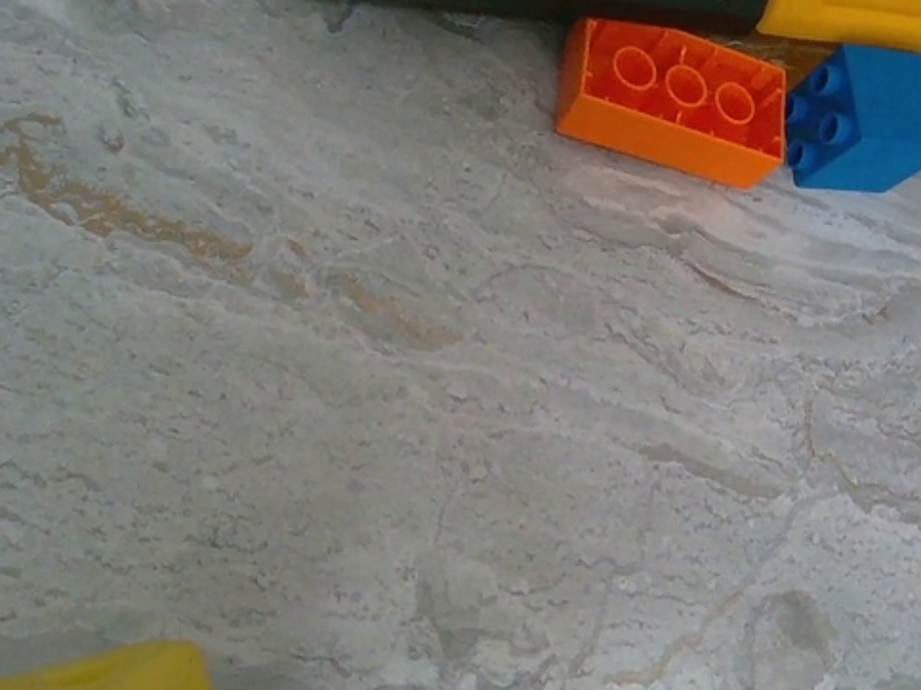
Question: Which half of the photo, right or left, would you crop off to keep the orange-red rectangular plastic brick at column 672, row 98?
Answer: Left.

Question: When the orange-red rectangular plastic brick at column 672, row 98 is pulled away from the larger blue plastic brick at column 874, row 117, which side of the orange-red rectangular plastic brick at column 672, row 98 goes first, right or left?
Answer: Left.

